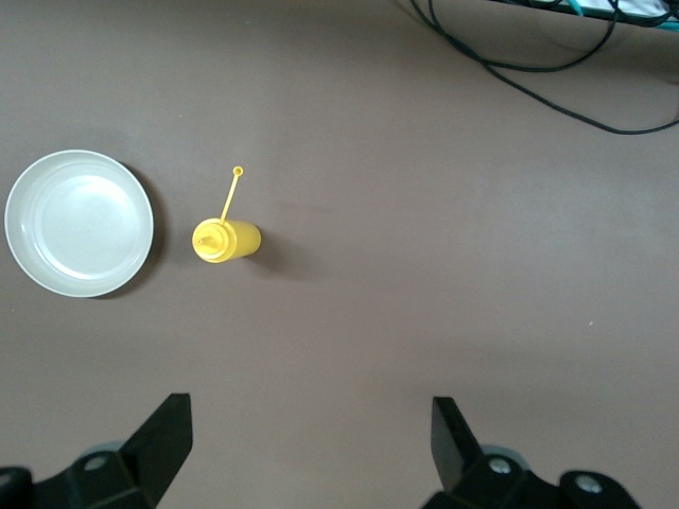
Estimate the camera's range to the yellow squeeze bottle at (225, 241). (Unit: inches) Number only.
16.8
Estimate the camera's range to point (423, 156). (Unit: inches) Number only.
22.5
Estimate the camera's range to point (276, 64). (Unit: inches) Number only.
22.1
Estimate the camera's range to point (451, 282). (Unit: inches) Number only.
22.8
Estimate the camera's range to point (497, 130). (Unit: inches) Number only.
22.4
